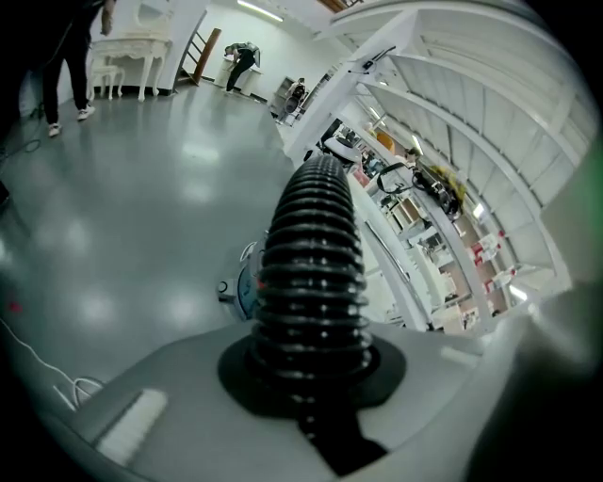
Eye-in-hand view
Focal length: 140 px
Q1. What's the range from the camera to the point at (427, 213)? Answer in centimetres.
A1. 59.0 cm

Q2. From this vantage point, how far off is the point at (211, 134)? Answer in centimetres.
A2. 101.9 cm

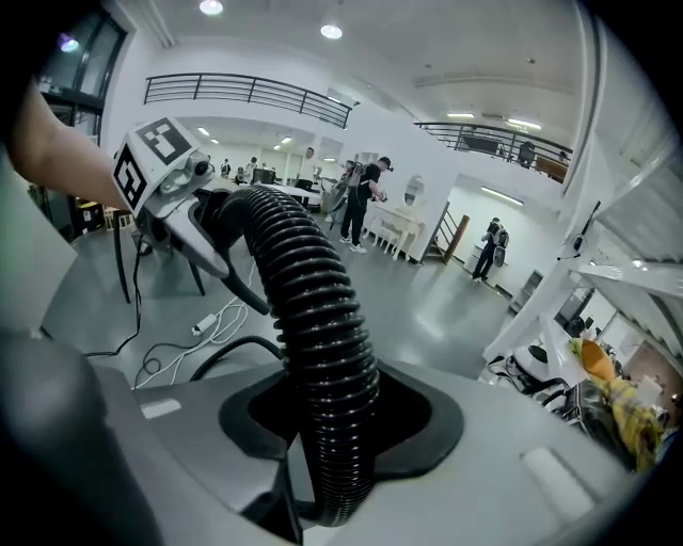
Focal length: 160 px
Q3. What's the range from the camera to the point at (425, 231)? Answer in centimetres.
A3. 273.3 cm

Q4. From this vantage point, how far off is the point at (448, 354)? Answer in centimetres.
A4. 121.8 cm

